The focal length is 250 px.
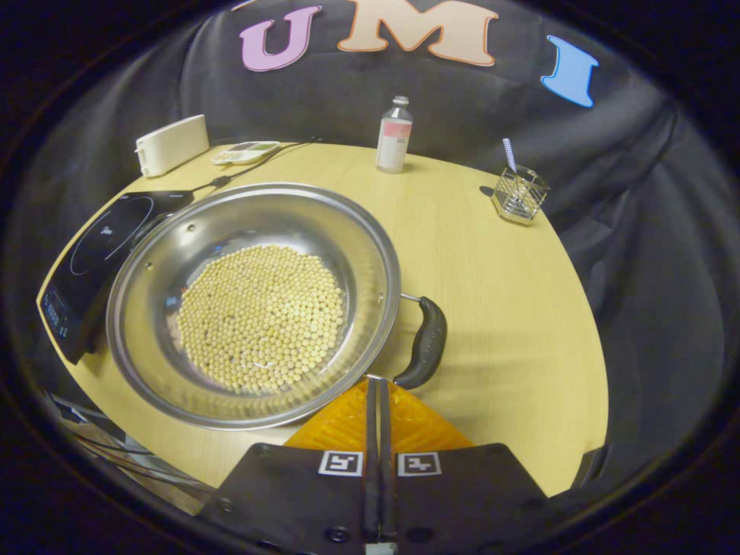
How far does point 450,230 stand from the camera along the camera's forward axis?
0.35m

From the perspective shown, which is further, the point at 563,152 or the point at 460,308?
the point at 563,152

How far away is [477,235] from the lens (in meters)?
0.35

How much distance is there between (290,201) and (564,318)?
14.66 inches

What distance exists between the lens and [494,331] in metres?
0.23

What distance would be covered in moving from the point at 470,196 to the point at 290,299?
1.334 ft

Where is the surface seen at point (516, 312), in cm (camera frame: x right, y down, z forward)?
(17.0, 4.5, 24.9)

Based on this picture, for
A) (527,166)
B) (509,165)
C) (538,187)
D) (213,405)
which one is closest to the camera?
(213,405)

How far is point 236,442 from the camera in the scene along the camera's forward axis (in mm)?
134

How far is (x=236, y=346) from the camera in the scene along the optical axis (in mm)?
188

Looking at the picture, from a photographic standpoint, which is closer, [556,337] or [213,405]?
[213,405]

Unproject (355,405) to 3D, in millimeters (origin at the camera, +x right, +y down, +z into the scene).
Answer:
(-7, 69, 104)

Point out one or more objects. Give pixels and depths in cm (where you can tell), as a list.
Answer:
- induction cooktop (101,254)
- pot (255,301): 22.3 cm

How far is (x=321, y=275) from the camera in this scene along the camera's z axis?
0.25m

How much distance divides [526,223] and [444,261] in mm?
232

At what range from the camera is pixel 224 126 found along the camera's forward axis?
56.6 centimetres

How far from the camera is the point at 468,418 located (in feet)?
0.54

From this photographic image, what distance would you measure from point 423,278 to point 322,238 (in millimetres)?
122
